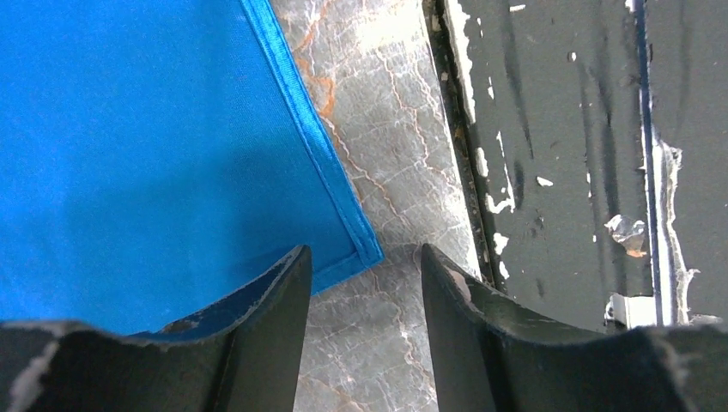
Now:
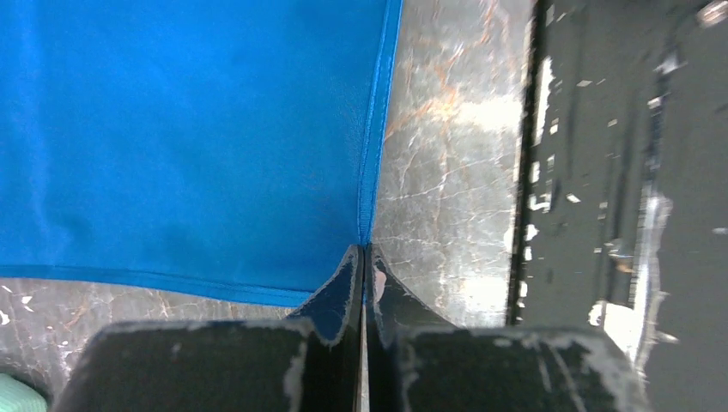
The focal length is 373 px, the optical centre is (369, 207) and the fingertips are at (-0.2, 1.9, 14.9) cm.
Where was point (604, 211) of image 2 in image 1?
[591, 185]
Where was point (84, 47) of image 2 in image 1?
out of view
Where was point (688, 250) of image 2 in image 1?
[714, 204]
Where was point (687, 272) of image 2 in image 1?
[720, 231]
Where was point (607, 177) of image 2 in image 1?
[584, 137]
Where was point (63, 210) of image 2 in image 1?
out of view
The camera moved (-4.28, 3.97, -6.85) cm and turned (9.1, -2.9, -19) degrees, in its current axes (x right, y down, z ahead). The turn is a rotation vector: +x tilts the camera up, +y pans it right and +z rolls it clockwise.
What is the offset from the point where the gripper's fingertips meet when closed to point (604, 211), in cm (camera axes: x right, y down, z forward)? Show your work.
Same point in image 1: (591, 185)
Lens distortion: small
Corrected for the turn = (591, 185) rotated by (-9.1, 2.9, 19) degrees = (606, 324)
Parallax in y = 324 - 211 = 113 px
Pixels from centre = 324 - 207 = 117 px
Depth = (focal length × move down - pixels from centre × move ahead) / parallax = (373 × 3.97 - 117 × (-6.85)) / 113 = (1480.81 - (-801.45)) / 113 = 2282.26 / 113 = 20.2 cm
Right of the camera ≈ 12.9 cm
Down from the camera ≈ 0.2 cm
From the fingertips = (right, down, depth) - fingertips = (12.9, 0.2, 20.2) - (-0.2, 1.9, 14.9) = (13.1, -1.7, 5.3) cm
If I closed now, would that point be between the fingertips? no
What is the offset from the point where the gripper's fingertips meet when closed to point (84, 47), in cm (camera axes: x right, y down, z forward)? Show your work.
Same point in image 1: out of view, so can't triangulate
Depth ≈ 23.1 cm
Right of the camera ≈ -17.9 cm
Down from the camera ≈ -10.0 cm
From the fingertips = (right, down, depth) - fingertips = (-17.9, -10.0, 23.1) - (-0.2, 1.9, 14.9) = (-17.7, -11.9, 8.2) cm
If I closed now, would that point be between the fingertips? no
